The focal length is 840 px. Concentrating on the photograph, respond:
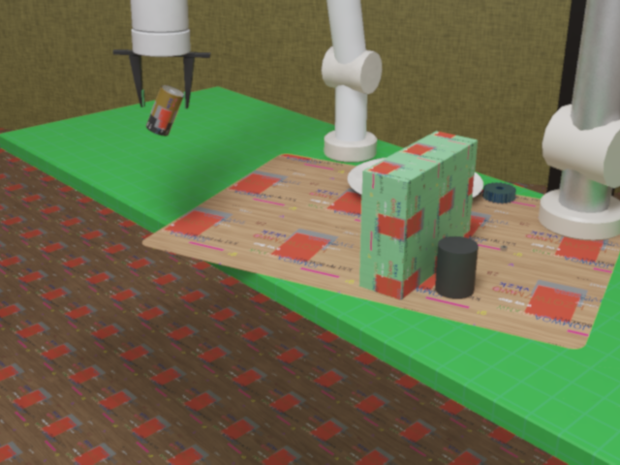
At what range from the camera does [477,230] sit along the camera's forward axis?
1.280m

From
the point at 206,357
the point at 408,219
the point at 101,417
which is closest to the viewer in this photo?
the point at 408,219

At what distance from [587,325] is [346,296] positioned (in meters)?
0.305

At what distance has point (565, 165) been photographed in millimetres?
1245

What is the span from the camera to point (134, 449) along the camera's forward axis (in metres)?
2.254

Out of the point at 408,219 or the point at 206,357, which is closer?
the point at 408,219

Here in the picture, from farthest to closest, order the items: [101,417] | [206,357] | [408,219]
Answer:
[206,357], [101,417], [408,219]

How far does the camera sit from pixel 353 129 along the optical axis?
1.537m

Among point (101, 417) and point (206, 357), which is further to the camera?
point (206, 357)

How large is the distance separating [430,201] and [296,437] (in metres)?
1.364

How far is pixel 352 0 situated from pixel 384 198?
511mm

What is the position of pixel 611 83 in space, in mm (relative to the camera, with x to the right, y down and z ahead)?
(425, -210, 1168)

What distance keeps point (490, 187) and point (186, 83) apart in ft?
1.798

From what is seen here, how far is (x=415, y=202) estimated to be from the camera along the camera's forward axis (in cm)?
104.4

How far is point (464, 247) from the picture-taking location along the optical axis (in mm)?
1075

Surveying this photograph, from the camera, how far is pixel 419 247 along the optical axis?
1089 millimetres

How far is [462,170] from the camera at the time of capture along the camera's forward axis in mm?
1139

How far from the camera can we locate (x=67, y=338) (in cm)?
274.9

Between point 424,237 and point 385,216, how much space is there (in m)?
0.075

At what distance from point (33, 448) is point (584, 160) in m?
1.687

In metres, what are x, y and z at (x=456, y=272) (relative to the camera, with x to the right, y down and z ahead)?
(0.188, 0.052, 1.070)

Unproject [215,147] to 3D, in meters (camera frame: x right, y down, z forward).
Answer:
(-0.180, -0.162, 1.618)
